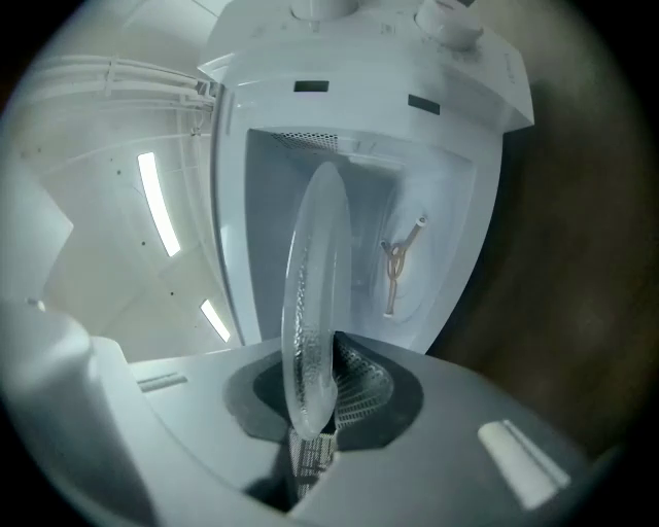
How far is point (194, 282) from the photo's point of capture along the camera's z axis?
2576 mm

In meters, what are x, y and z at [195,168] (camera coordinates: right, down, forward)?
(-2.288, -1.522, 1.929)

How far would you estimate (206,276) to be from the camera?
2.914 meters

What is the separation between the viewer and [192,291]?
2.531 meters

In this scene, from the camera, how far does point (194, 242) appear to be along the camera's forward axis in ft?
8.077

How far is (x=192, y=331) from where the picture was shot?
2499 millimetres

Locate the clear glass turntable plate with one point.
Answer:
(315,288)

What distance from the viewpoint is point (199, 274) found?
2.701m

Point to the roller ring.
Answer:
(401, 267)

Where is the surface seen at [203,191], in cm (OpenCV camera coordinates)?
(-230.4, -120.2, 225.2)

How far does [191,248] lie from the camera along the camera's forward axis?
2410 millimetres

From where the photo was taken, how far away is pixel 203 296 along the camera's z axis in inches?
112.74
